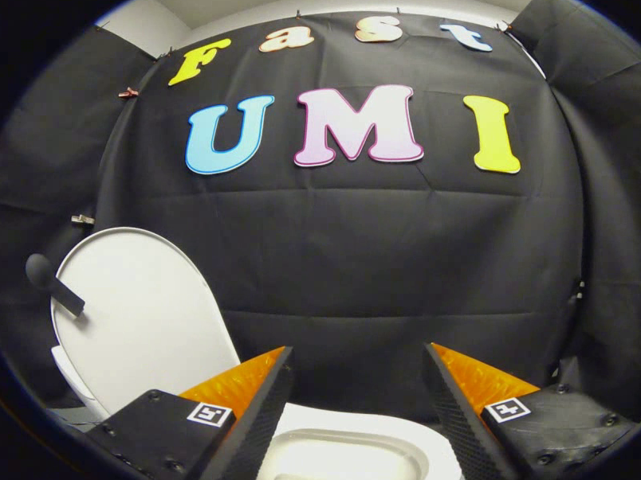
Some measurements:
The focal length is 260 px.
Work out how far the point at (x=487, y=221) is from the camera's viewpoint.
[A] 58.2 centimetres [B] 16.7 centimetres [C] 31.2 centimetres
A
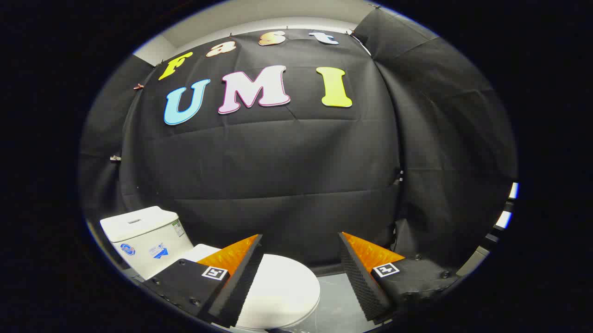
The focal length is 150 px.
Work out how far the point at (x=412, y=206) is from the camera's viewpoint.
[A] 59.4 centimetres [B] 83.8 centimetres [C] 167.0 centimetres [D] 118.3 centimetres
A
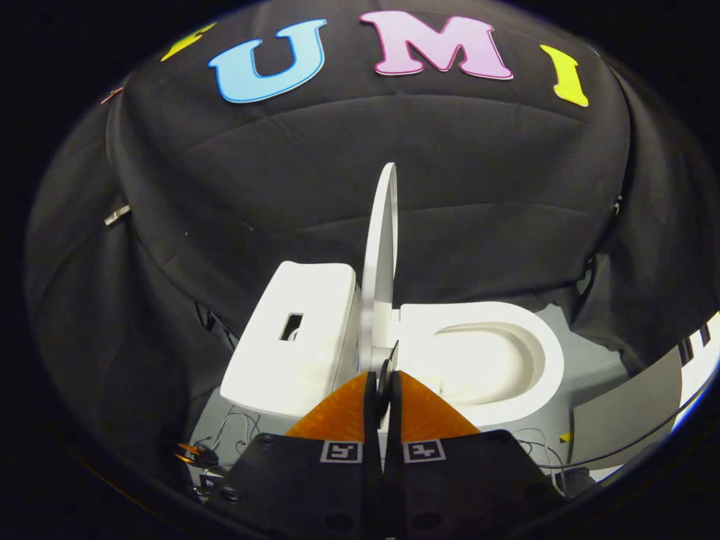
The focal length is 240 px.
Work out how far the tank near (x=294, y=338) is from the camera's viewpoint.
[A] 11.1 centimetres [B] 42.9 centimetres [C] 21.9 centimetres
B
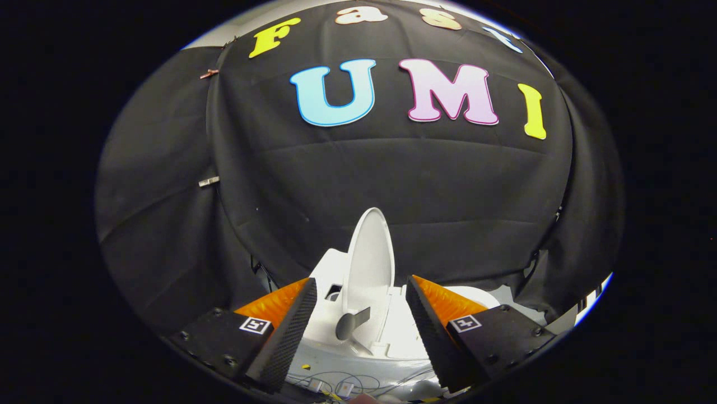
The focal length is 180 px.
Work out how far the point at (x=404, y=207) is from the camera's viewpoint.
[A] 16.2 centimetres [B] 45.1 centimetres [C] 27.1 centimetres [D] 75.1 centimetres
D
